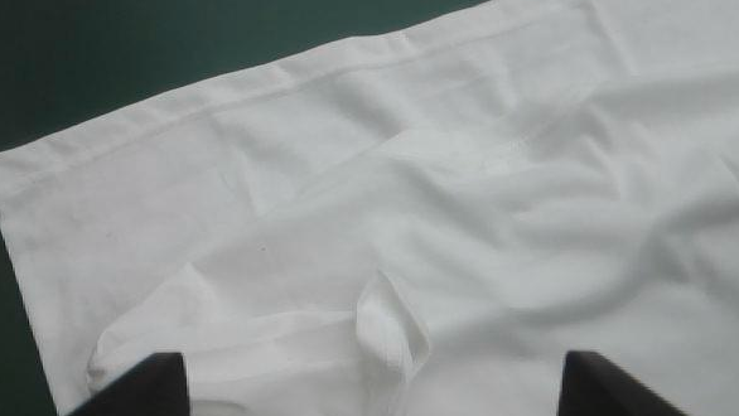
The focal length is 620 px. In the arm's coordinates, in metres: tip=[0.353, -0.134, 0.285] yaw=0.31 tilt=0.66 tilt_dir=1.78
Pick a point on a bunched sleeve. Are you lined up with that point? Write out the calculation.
Bunched sleeve: at (290, 351)
Where the gripper would land if it went straight down: (349, 412)
Offset right in the image ≈ -0.031 m
Offset up in the image ≈ 0.032 m
Image right, in the arm's axes = (cos(yaw), sin(yaw)) = (cos(0.31), sin(0.31)) = (0.952, 0.305)
Image up, in the arm's axes = (-sin(yaw), cos(yaw)) = (-0.305, 0.952)
Move = offset right * image right + offset up * image up = -0.031 * (0.952, 0.305) + 0.032 * (-0.305, 0.952) = (-0.039, 0.021) m
Target = tip + move = (0.353, -0.134) + (-0.039, 0.021) = (0.314, -0.113) m
Distance to move = sqrt((-0.039)^2 + 0.021^2) = 0.044 m
Lined up (within 0.02 m)? 0.044 >= 0.02, so no
